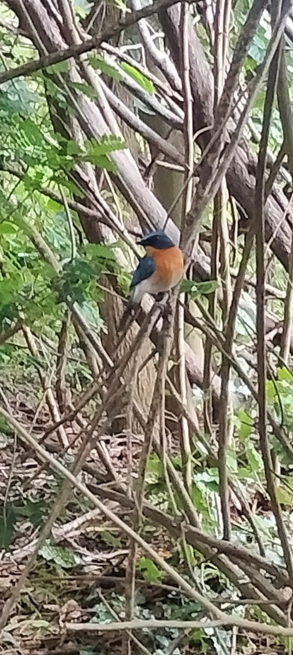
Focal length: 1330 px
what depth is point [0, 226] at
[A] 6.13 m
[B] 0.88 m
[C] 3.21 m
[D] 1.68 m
D
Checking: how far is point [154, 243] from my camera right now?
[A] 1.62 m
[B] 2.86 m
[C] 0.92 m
A
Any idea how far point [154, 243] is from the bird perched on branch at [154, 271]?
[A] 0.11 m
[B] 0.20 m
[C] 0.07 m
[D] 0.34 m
C
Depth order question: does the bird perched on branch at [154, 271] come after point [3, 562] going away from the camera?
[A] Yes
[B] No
B
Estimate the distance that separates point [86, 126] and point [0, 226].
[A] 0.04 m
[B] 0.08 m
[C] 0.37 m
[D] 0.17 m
C
